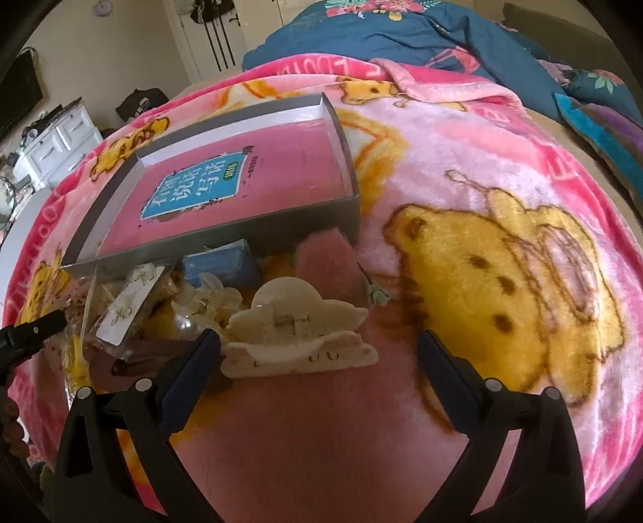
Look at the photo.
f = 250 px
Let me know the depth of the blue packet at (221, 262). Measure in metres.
Approx. 0.133 m
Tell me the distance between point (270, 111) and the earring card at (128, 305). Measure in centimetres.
Approx. 28.0 cm
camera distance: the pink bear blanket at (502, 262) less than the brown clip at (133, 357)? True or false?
False
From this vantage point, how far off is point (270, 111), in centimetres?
Approx. 27.4 cm
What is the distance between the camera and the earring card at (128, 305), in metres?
Approx. 0.117 m
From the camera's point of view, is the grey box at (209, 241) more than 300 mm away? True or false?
False
